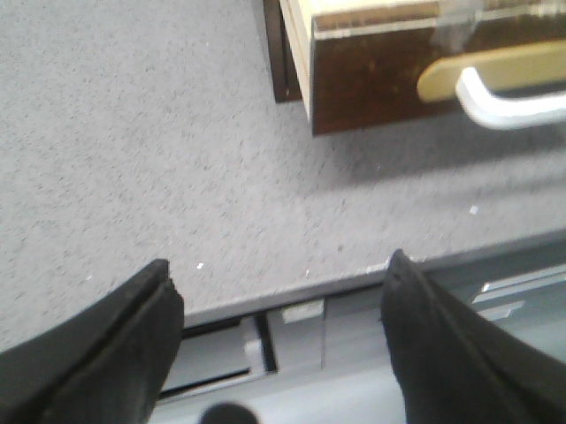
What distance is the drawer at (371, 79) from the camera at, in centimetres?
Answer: ~21.6 cm
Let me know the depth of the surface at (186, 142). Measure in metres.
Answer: ~0.406 m
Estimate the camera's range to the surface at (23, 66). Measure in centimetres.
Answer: ~47.0 cm
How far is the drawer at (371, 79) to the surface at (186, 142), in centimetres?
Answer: ~23.3 cm
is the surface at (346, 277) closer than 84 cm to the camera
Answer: yes
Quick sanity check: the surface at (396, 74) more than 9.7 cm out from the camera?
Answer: yes
